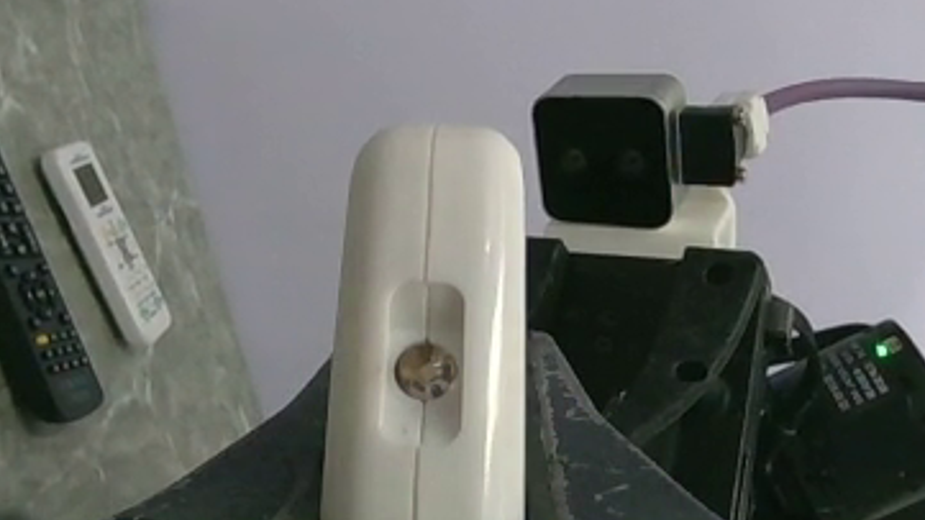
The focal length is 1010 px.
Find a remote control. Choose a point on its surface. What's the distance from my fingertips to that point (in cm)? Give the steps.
Where the fingertips would meet: pixel (458, 351), depth ≈ 14.9 cm
Remote control: pixel (73, 172), depth ≈ 60.1 cm
Ahead = object depth - fingertip depth = 60.1 - 14.9 = 45.2 cm
Right of the fingertips ≈ -25.0 cm
Down from the fingertips ≈ -5.3 cm
Distance = √(ahead² + right² + down²) = √(45.2² + (-25.0)² + (-5.3)²) = 51.9 cm
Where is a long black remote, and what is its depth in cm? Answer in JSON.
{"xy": [32, 334], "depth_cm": 49.5}
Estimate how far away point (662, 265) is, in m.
0.273
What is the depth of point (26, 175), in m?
0.587
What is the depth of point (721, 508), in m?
0.233
